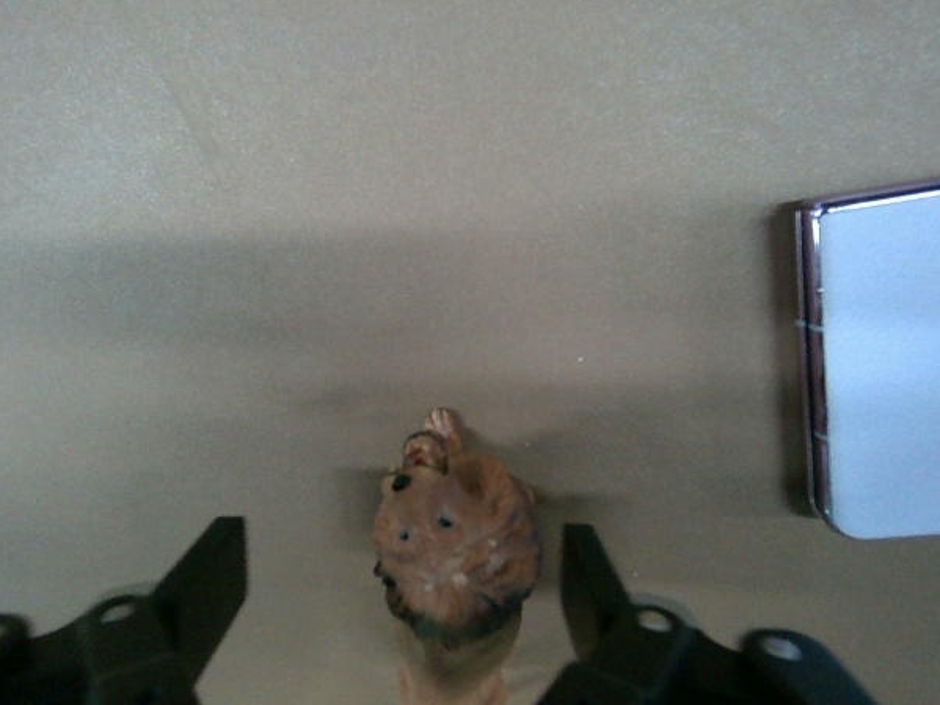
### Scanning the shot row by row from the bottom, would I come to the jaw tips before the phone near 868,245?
yes

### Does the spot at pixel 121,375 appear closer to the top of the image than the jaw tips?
yes

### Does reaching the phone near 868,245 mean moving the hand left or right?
right

